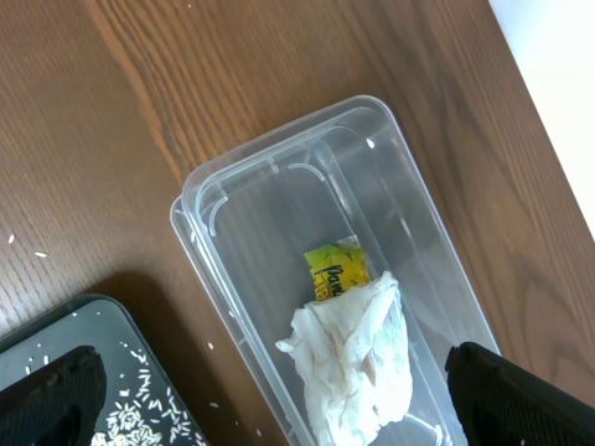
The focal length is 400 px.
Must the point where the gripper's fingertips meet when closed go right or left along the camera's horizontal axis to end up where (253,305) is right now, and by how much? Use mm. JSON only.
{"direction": "left", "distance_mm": 28}

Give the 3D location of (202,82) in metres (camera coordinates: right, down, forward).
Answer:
(-0.075, -0.111, 0.313)

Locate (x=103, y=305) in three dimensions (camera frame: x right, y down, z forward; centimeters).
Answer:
(-13.9, 5.9, 27.8)

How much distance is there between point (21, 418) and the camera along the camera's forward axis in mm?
66

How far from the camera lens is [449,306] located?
377 millimetres

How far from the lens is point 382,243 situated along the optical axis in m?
0.357

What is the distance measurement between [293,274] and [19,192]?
0.210 meters

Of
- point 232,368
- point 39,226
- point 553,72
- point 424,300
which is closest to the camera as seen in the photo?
point 39,226

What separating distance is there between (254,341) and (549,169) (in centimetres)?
34.7

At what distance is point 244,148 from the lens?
1.047ft

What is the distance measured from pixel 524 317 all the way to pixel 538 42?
265 mm

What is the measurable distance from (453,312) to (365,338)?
0.385ft

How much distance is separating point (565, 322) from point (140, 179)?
43.4cm

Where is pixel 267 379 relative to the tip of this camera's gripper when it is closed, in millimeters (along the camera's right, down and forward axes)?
(-18, 91, 224)

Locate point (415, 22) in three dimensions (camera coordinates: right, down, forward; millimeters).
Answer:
(110, -187, 381)

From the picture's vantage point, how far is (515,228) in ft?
1.346

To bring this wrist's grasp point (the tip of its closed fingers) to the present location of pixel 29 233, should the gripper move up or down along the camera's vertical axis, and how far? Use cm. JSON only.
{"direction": "up", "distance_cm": 2.7}

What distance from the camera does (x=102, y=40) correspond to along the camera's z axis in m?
0.289

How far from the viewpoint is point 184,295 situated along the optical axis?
0.301 m

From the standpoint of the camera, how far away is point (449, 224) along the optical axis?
0.384 m

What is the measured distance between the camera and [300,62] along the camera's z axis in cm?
34.1

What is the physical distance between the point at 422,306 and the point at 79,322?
0.281 meters

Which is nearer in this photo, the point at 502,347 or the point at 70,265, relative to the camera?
the point at 70,265

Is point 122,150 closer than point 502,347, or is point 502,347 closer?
point 122,150

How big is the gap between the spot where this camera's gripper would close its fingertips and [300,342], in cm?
21.4

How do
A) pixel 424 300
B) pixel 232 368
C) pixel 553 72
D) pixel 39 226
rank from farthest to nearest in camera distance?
1. pixel 553 72
2. pixel 424 300
3. pixel 232 368
4. pixel 39 226

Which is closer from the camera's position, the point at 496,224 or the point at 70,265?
the point at 70,265
